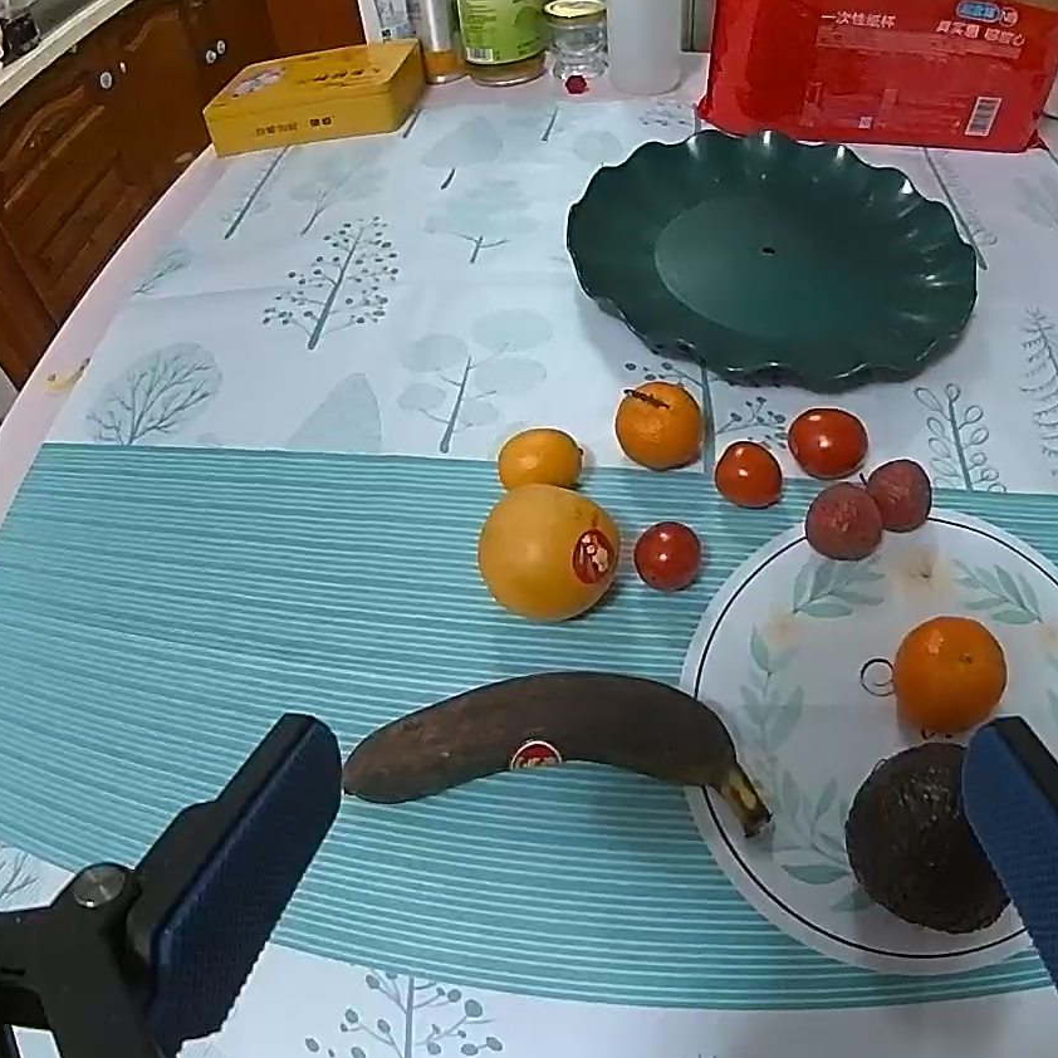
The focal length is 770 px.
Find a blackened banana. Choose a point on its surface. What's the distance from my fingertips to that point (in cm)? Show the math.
Where the fingertips would meet: at (641, 710), depth ≈ 13.1 cm
Blackened banana: at (643, 725), depth ≈ 26.0 cm
Forward = object depth − fingertip depth = 26.0 − 13.1 = 12.9 cm
Right of the fingertips ≈ 0.1 cm
Down from the fingertips ≈ 4.0 cm
Total distance = √(forward² + right² + down²) = √(12.9² + 0.1² + 4.0²) = 13.5 cm
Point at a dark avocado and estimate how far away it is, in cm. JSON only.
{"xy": [915, 856], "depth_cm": 21.1}
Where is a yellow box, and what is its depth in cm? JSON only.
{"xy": [371, 84], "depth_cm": 51.6}
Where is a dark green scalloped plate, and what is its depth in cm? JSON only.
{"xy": [769, 255], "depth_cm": 43.7}
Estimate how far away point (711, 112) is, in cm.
53.2
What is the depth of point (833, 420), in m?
0.34
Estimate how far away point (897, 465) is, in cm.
32.3
